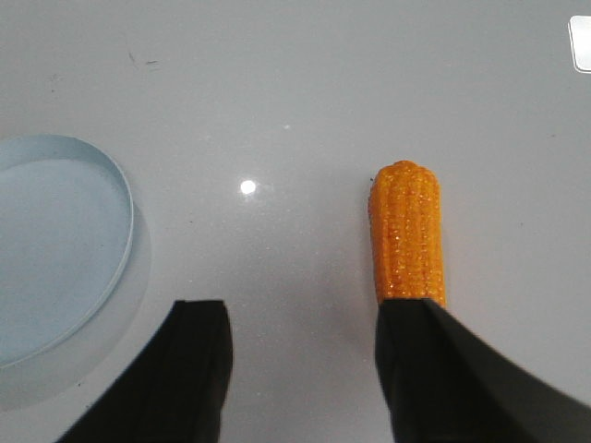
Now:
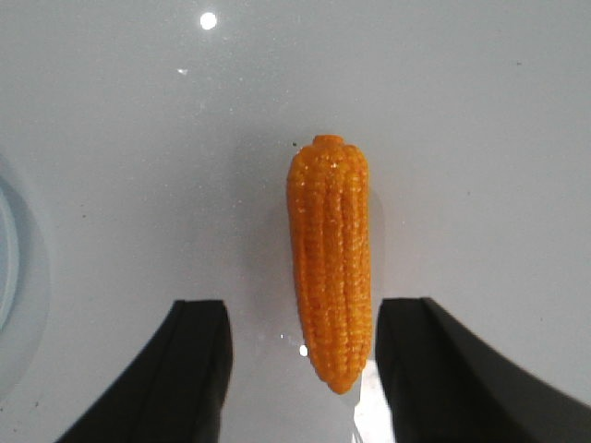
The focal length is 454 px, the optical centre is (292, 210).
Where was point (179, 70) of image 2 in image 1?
[283, 126]
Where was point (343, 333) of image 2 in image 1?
hidden
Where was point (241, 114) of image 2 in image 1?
[330, 156]
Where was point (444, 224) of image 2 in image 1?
[506, 249]
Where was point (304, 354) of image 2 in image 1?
hidden
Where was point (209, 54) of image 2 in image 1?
[307, 116]
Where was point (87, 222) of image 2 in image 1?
[193, 227]
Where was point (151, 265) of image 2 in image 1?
[243, 264]
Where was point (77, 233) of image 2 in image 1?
[183, 234]
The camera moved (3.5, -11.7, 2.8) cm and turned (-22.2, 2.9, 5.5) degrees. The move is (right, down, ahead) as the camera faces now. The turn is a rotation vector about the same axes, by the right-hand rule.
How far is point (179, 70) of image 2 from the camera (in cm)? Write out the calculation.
Same point in image 1: (283, 126)
Lens distortion: small
Corrected for the turn = (283, 126) rotated by (22.2, -2.9, -5.5) degrees = (237, -79)
Disparity in y = -79 - 70 = -149 px
Pixels from centre = -79 - 210 = -289 px
Depth = (focal length * move down - pixels from centre * move ahead) / disparity = (454 * (-11.7) - (-289) * 2.8) / (-149) = (-5311.8 - (-809.2)) / (-149) = -4502.6 / (-149) = 30.2 cm
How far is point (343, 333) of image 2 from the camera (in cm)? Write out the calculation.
Same point in image 1: hidden, so can't triangulate
Depth by eye ≈ 24.3 cm
